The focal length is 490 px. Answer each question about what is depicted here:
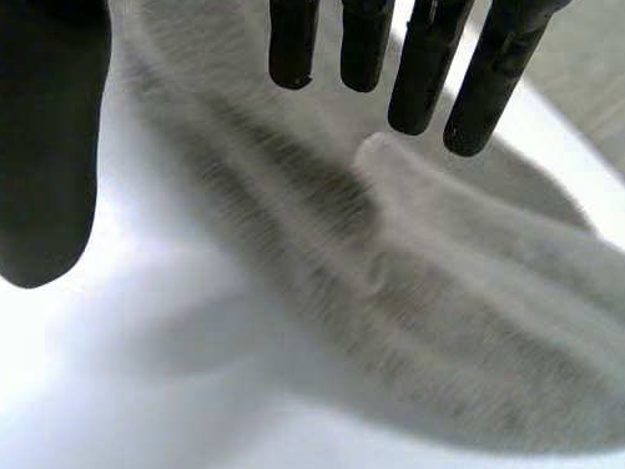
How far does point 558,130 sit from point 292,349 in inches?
18.02

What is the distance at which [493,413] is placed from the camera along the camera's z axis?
0.35 metres

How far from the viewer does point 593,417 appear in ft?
1.24

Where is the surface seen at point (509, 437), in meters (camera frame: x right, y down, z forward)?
(0.136, 0.140, 0.349)

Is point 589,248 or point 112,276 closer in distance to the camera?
point 112,276

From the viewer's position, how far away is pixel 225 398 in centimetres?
30.6

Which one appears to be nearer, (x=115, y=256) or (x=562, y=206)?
(x=115, y=256)

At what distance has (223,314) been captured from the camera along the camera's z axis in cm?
33.4

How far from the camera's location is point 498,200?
0.47m

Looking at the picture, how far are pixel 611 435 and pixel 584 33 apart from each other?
1.524ft

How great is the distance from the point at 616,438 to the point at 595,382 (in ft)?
0.13

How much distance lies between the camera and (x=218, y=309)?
0.34m

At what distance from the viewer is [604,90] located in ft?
1.96

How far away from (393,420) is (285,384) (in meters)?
0.08

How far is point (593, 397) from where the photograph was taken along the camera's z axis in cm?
38.6

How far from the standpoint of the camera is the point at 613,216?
0.54 m

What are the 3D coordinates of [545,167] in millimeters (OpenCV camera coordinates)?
(249, -72, 541)

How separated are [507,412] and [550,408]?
0.127 ft

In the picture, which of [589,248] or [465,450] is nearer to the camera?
[465,450]

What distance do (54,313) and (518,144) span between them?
0.48 m

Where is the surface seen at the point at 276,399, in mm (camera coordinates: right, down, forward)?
(-23, 105, 313)
